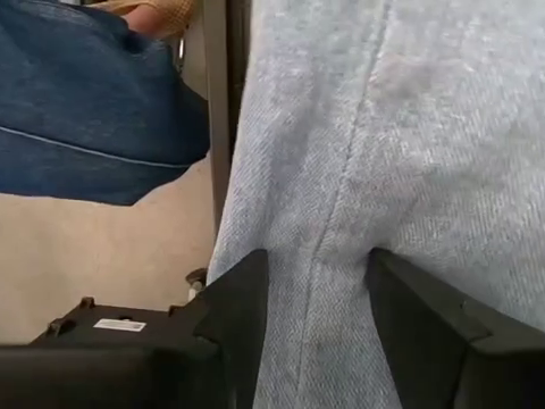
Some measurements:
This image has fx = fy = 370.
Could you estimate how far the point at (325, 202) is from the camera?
That's 102 millimeters.
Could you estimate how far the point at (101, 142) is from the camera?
That's 299 millimeters.
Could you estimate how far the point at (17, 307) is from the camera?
That's 1247 millimeters.
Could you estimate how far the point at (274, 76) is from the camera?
That's 99 millimeters.
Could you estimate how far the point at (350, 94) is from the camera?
That's 99 millimeters.
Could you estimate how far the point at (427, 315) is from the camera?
That's 72 millimeters.
